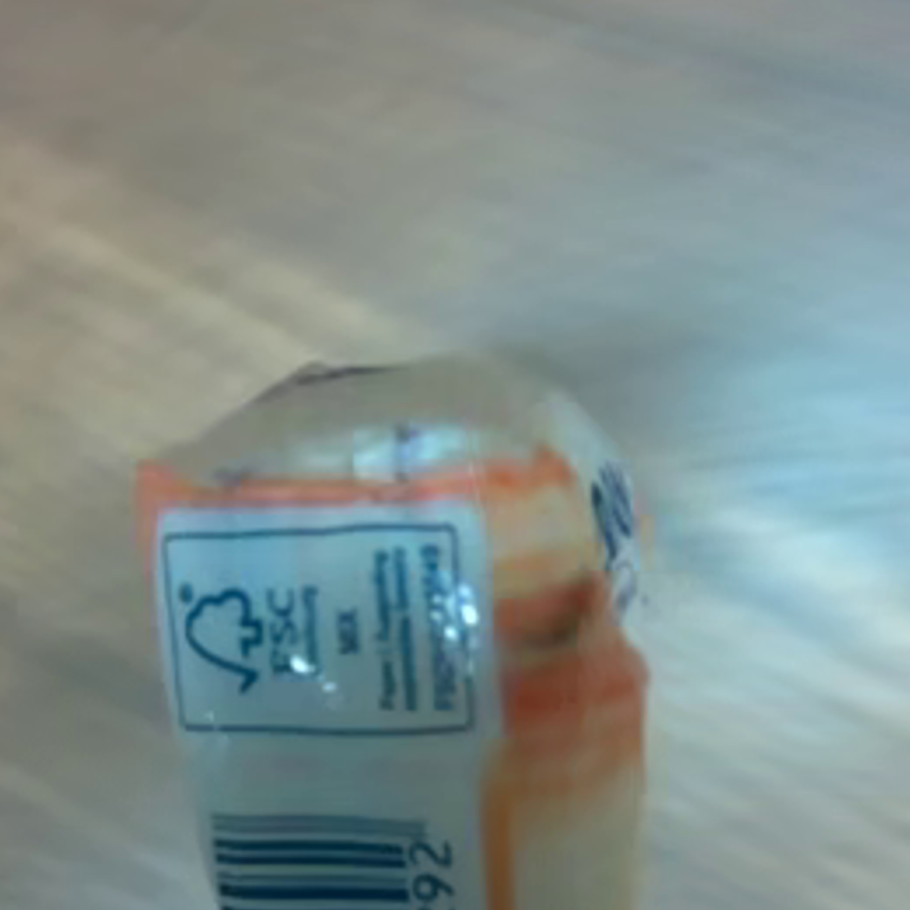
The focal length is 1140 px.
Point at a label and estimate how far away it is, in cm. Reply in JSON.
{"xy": [330, 649], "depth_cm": 5.4}
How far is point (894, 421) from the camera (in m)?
0.185
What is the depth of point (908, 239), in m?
0.184
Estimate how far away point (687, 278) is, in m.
0.187
